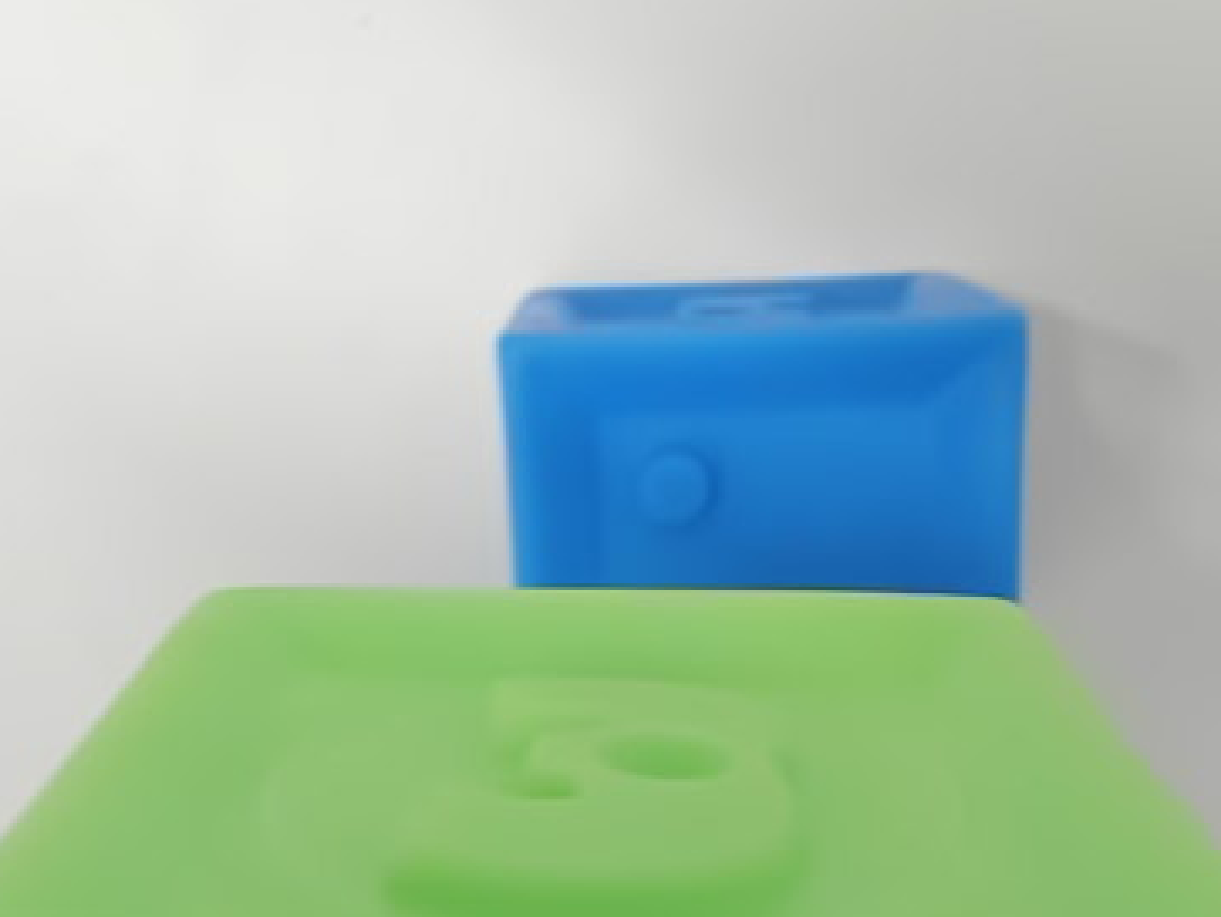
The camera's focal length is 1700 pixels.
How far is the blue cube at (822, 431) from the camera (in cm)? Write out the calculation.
True size: about 5.3 cm
Edges: (509, 424), (1021, 436)
Apparent size = sqrt((1021 - 509)^2 + (436 - 424)^2) = 512 px
Distance from the camera = focal length * true size / apparent size = 1700 * 5.3 / 512 = 17.6 cm
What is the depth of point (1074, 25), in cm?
21.3
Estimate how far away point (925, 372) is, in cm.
17.3
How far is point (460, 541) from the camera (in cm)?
22.9
